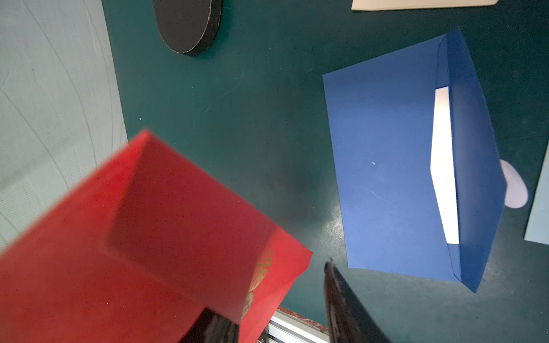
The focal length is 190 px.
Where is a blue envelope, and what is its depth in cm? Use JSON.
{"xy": [386, 164], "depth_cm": 20.2}
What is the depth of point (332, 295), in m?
0.07
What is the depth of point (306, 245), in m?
0.26
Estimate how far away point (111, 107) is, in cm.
40.9
